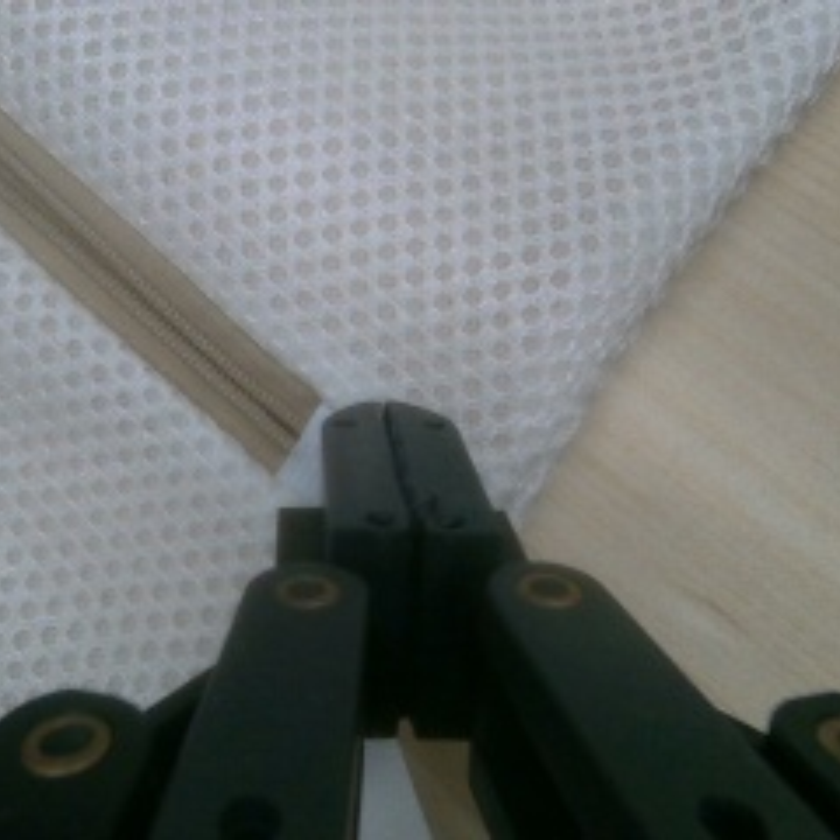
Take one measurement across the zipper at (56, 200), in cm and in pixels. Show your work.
Actual span ≈ 1.4 cm
Edge pixels: (22, 239), (76, 179)
Span in the image = √((76 - 22)² + (239 - 179)²) = 81 px
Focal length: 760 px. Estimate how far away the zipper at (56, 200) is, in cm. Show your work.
Distance = focal length × actual span / span in the image = 760 × 1.4 / 81 = 13.1 cm
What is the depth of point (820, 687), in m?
0.102
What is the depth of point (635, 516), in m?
0.109
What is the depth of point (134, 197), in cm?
12.6
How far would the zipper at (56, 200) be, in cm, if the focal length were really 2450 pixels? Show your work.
Distance = focal length × actual span / span in the image = 2450 × 1.4 / 81 = 42.3 cm
